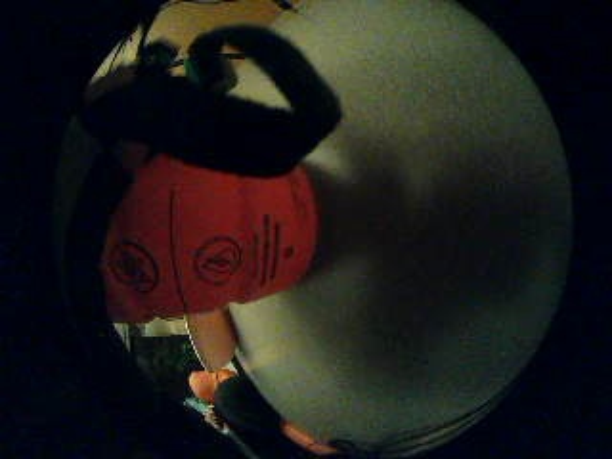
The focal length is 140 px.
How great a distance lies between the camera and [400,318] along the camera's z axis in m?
0.061

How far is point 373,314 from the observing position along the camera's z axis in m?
0.072
